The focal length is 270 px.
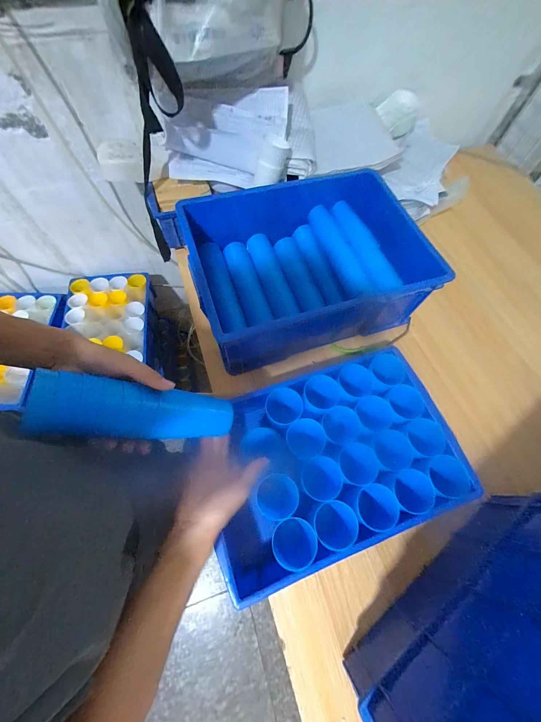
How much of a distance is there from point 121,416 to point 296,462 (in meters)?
0.263

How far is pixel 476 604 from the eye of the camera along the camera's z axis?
35.4 centimetres

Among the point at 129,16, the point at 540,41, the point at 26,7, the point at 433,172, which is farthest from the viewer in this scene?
the point at 540,41

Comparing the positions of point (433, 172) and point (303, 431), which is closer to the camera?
point (303, 431)

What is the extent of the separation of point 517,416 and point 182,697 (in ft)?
4.342

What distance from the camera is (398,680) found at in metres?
0.331

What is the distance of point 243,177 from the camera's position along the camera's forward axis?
652 mm

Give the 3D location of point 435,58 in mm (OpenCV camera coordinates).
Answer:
(547, -1000, 909)

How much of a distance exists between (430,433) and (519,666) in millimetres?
263

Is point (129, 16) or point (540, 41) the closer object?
point (129, 16)

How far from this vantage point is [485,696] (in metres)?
0.266

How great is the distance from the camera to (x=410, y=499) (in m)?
0.416

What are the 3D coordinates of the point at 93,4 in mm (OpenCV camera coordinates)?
(-312, -628, 484)

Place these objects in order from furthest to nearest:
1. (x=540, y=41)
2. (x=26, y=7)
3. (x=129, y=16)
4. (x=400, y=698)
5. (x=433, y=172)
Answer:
1. (x=540, y=41)
2. (x=433, y=172)
3. (x=26, y=7)
4. (x=129, y=16)
5. (x=400, y=698)

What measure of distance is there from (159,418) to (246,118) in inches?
25.23

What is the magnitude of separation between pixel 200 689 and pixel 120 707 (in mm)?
1051

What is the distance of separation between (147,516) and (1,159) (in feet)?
3.011

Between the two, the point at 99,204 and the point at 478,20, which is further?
the point at 478,20

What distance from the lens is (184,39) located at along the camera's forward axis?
0.444 m

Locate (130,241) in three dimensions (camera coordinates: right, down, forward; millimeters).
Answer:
(-458, -392, 902)

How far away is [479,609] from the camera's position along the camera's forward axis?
13.65 inches

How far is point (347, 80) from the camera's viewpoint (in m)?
0.796

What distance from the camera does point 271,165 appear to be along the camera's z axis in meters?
0.604
